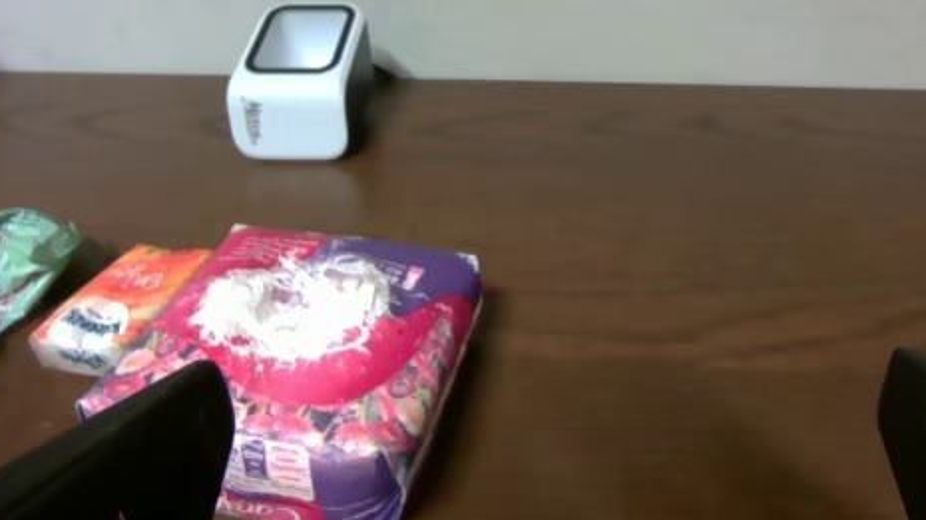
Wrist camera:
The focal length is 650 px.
Input: Should I advise someone starting from the orange packet @ (82,339) to search to the left in the image for the wrapper @ (331,319)?
Output: no
Input: Putting the orange packet @ (82,339) and the wrapper @ (331,319) in a lunchbox without changing their sideways order in the image, on which side does the wrapper @ (331,319) end up: left or right?
Output: right
